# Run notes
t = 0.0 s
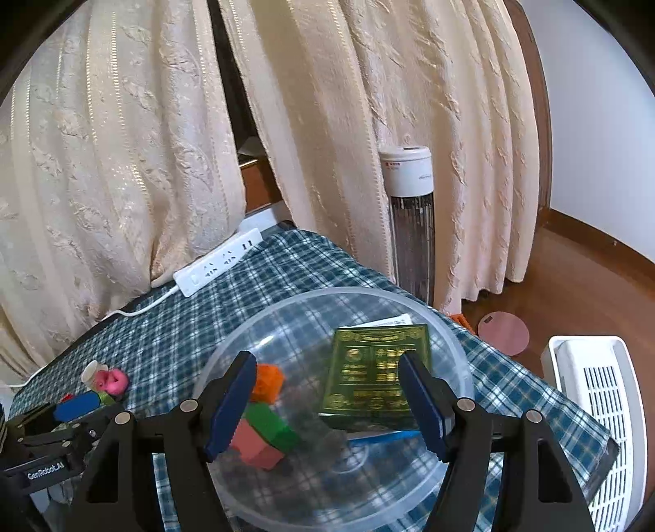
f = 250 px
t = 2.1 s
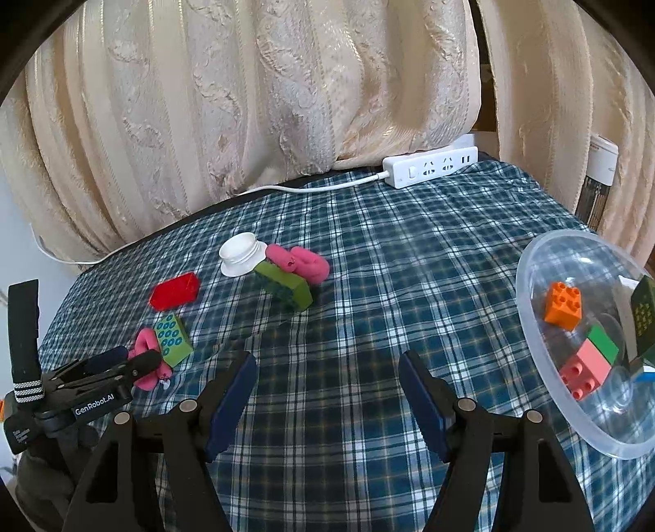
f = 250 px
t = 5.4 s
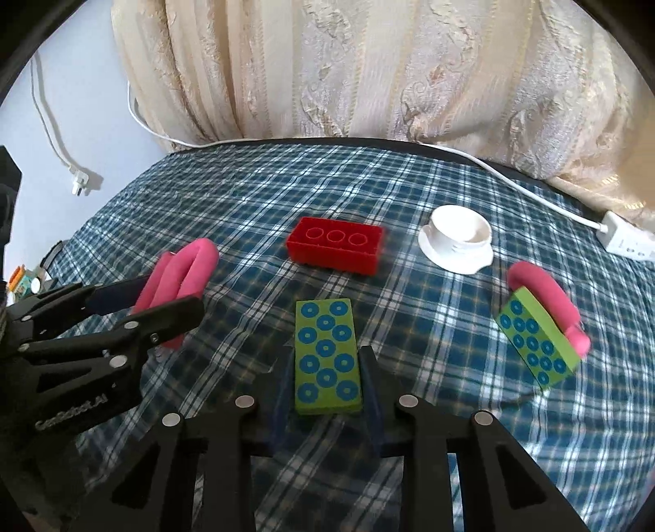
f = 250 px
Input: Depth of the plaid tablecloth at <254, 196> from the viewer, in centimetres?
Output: 27.0
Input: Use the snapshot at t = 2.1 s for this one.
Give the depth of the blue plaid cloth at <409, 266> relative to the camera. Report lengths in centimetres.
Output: 23.1
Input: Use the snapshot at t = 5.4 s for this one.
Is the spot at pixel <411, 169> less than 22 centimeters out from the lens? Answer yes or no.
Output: No
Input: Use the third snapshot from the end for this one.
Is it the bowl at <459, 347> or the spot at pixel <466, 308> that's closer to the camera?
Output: bowl at <459, 347>
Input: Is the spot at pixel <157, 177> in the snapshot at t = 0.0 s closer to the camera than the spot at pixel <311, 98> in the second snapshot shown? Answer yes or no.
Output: No
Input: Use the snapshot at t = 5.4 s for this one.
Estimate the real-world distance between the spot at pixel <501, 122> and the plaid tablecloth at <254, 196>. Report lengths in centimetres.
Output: 32.7
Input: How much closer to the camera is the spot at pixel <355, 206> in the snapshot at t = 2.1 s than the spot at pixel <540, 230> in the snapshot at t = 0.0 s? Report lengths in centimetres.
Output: 117.4
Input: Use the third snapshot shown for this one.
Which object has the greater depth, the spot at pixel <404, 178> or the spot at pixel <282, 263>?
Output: spot at pixel <404, 178>
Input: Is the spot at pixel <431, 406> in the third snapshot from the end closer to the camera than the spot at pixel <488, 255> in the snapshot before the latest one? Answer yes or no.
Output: Yes
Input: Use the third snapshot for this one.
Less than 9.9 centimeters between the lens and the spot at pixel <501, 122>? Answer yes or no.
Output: No
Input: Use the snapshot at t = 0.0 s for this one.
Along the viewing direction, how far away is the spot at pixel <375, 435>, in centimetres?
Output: 14.1
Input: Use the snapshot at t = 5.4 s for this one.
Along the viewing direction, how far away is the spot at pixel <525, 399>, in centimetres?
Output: 10.2
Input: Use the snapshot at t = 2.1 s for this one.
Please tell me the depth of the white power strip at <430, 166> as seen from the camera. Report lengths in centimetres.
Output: 33.8
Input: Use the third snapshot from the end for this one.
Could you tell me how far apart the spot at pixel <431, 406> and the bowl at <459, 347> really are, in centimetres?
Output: 11.4
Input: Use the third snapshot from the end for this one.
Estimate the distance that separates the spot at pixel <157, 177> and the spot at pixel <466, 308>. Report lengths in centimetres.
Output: 131.3
